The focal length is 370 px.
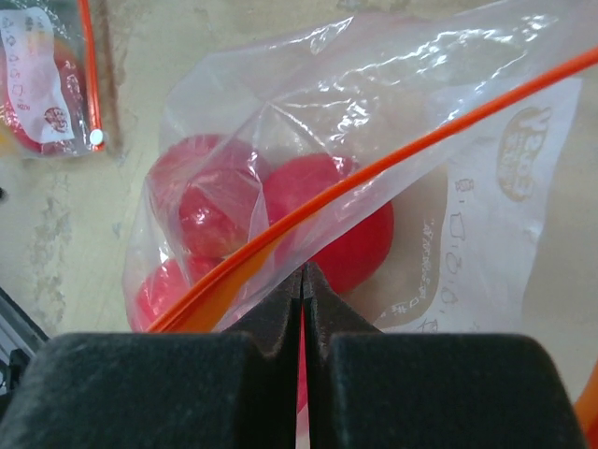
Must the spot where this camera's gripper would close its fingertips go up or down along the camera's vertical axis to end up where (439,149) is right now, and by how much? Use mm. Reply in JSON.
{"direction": "up", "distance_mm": 58}

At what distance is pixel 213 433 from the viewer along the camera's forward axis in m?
0.029

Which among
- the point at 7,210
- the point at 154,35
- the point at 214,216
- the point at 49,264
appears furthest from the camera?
the point at 7,210

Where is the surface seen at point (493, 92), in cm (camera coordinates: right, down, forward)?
(9.4, -6.8, 18.0)

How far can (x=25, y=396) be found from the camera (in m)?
0.031

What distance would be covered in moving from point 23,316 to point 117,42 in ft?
1.320

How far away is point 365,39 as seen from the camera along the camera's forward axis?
0.713 feet

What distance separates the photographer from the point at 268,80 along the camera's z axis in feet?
0.851

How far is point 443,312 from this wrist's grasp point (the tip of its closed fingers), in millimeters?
94

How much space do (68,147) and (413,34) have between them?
1.141ft

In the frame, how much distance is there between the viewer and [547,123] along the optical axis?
0.553 ft

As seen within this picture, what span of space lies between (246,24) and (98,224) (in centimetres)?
26.1

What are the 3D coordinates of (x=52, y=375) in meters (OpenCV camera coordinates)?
(-0.022, 0.013, 0.032)

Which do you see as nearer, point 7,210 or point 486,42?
point 486,42

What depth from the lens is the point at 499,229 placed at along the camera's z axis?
0.182m

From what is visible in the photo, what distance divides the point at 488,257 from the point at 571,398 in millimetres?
72

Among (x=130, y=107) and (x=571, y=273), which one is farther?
(x=130, y=107)

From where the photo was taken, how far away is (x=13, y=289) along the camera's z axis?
52.6cm

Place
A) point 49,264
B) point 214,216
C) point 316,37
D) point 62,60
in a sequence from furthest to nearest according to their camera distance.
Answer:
point 49,264 → point 62,60 → point 316,37 → point 214,216

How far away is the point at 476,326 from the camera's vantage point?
18.7cm

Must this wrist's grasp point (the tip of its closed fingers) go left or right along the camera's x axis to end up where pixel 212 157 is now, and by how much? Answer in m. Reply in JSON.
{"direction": "left", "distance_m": 0.056}

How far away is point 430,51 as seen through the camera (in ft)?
0.647

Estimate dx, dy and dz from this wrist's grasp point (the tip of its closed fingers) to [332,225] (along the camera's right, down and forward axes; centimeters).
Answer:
(1.4, -1.7, 1.9)

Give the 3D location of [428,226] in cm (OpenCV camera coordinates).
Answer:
(6.8, -0.1, 20.1)

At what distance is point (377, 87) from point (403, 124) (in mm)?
28

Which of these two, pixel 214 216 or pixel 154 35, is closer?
pixel 214 216

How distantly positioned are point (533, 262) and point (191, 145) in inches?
8.22
